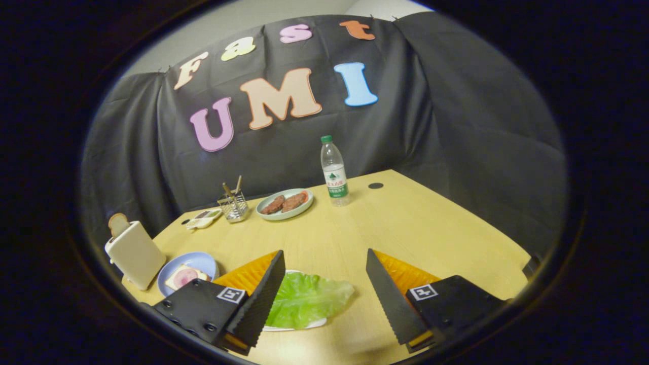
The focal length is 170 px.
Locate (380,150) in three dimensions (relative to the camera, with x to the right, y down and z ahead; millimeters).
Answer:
(253, -217, 766)

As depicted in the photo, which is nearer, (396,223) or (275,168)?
(396,223)

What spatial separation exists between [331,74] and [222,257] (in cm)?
99.8

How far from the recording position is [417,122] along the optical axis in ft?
2.297

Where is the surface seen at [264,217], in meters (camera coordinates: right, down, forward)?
(-0.205, 0.106, 0.499)

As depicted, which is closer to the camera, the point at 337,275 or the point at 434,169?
the point at 337,275

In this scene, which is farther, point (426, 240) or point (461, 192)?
point (461, 192)

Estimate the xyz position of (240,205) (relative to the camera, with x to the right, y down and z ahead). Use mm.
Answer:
(-322, 69, 546)

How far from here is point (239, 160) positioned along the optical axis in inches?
31.34

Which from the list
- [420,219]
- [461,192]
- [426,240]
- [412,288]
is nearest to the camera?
[412,288]

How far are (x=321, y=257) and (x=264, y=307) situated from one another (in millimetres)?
248

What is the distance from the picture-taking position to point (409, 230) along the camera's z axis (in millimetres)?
326

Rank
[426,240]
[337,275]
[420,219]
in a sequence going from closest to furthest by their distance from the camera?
1. [337,275]
2. [426,240]
3. [420,219]

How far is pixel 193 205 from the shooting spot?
32.62 inches

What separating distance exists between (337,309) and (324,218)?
305 mm

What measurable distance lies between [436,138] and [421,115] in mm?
163

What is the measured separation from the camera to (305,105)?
72.3 centimetres

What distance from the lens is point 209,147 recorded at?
75.0 centimetres

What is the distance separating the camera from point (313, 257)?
0.311 metres

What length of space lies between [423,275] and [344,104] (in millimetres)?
850

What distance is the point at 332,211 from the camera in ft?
1.611

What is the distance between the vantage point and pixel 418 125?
27.89 inches

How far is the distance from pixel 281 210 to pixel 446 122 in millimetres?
902
